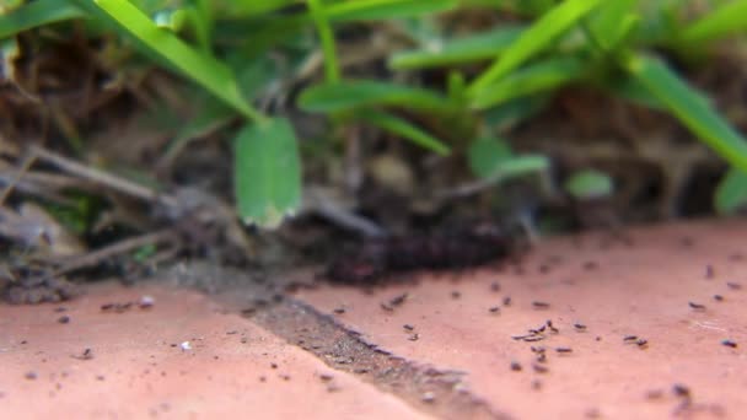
Question: does the point at (596,220) exceed 7 inches in distance from the camera
A. Yes
B. No
Answer: A.

Question: I want to know how far the green leaf at (370,97) is from the camera.
A. 6.1 inches
B. 10.5 inches
C. 3.6 inches
Answer: B.

Question: how far is the green leaf at (370,97) from the point at (462,156) in real life
A. 2.3 inches
B. 1.4 inches
Answer: B.

Question: In this picture, how far from the camera is the point at (380,217)?
A. 2.4 inches
B. 11.0 inches
C. 5.1 inches
D. 23.8 inches
Answer: B.

Question: I need the actual distance from the point at (200,117) to the point at (596,220), not the on-screen one.
A. 1.0 inches
B. 4.3 inches
C. 9.0 inches
D. 2.0 inches
Answer: B.

Question: camera to the point at (462,156) distance pls
A. 17.9 inches
B. 11.4 inches
Answer: B.

